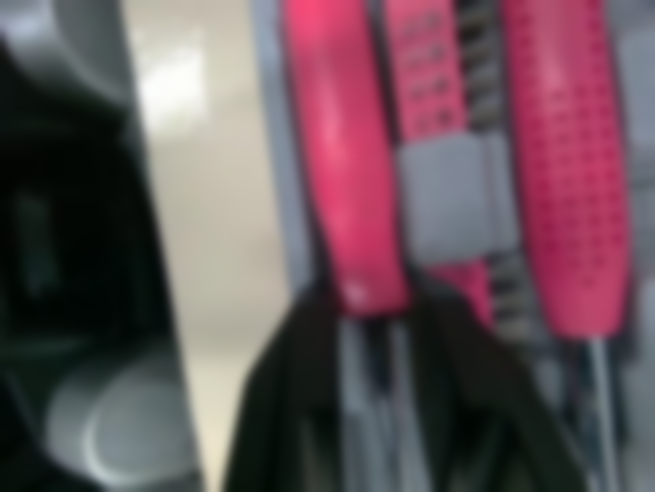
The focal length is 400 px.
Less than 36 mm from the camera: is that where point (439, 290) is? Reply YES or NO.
NO

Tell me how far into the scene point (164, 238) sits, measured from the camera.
149 mm

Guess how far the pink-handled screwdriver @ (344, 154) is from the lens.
92 mm

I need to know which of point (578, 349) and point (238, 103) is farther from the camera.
point (238, 103)

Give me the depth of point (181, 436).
260 mm

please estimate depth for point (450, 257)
96 mm

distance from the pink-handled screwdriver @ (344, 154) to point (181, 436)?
242 mm

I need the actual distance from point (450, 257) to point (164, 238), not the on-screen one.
104 mm

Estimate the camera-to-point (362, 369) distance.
108 mm

